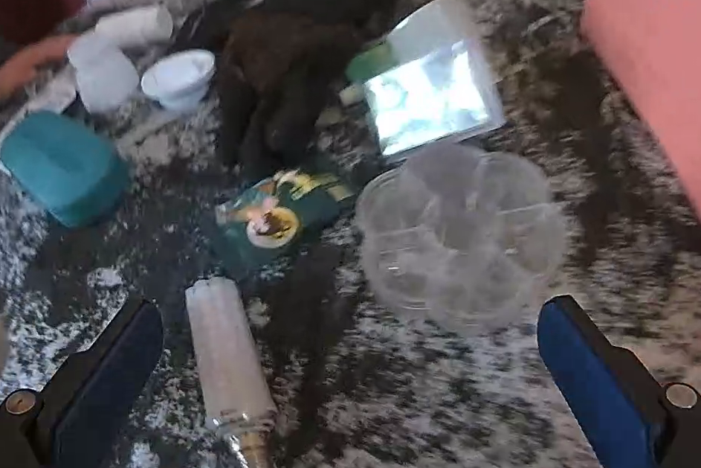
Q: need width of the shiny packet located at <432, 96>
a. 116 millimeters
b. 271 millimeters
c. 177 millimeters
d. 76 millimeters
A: d
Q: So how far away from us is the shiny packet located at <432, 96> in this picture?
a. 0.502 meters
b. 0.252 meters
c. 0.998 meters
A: b
